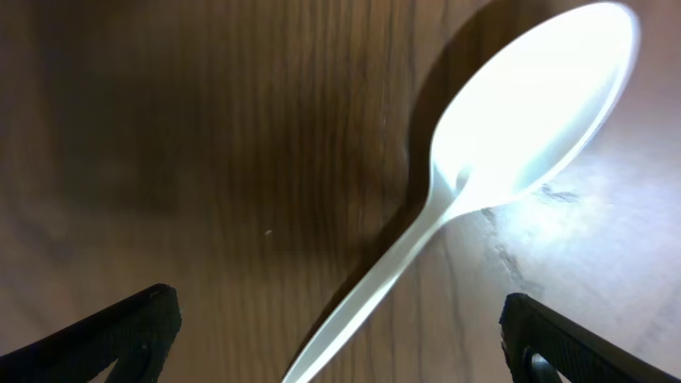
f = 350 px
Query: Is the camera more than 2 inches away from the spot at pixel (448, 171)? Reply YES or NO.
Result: YES
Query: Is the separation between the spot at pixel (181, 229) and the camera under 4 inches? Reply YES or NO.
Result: NO
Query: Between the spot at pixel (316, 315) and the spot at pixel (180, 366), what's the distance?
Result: Best guess: 2.7 inches.
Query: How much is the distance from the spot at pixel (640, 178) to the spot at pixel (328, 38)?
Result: About 4.2 inches apart.
